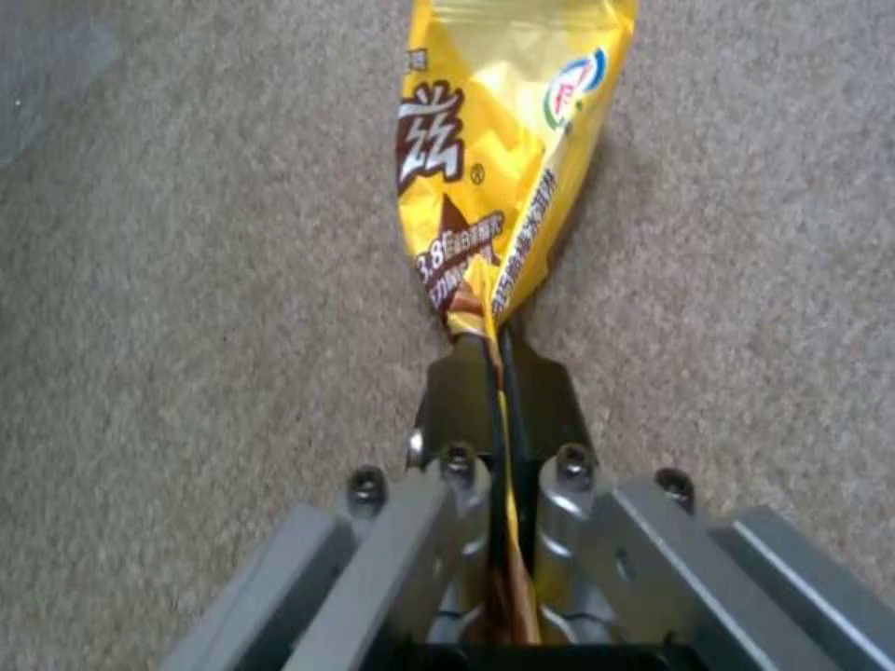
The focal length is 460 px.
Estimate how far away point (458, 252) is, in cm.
14.1
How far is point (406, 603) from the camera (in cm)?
6.8
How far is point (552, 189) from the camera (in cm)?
13.6
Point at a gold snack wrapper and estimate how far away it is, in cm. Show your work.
Location: (511, 80)
Edges: (396, 166), (577, 194)
Apparent size = sqrt((577 - 396)**2 + (194 - 166)**2) = 183 px
True size ~ 5.8 cm
Depth = focal length * true size / apparent size = 460 * 5.8 / 183 = 14.6 cm
